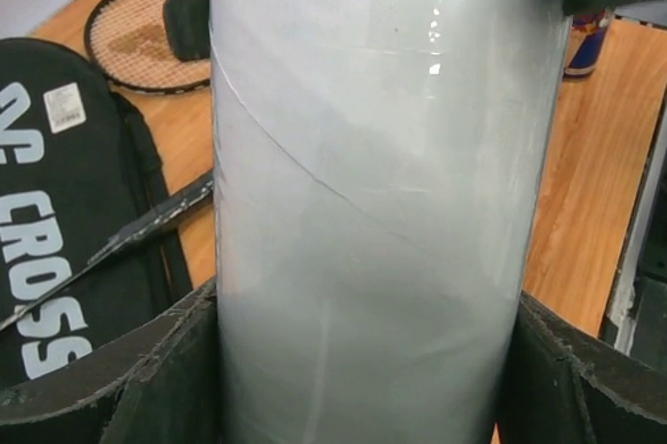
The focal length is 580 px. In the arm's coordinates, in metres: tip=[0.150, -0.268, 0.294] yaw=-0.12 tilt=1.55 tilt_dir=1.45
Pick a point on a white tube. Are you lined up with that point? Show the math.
White tube: pixel (390, 31)
Where the gripper would land if it went straight down: (361, 288)
Error right in the image ≈ 0.009 m
Error up in the image ≈ -0.008 m (measured parallel to the ground, though from here the point appears above the landing spot)
Image right, in the arm's axes = (cos(yaw), sin(yaw)) = (cos(-0.12), sin(-0.12)) = (0.993, -0.120)
Image up, in the arm's axes = (-sin(yaw), cos(yaw)) = (0.120, 0.993)
Move = error right × image right + error up × image up = 0.009 × (0.993, -0.120) + (-0.008) × (0.120, 0.993) = (0.008, -0.009) m
Target = tip + move = (0.150, -0.268) + (0.008, -0.009) = (0.158, -0.277) m
Distance to move = √(0.008² + (-0.009)²) = 0.012 m
Lined up (within 0.02 m)? 0.012 < 0.02, so yes
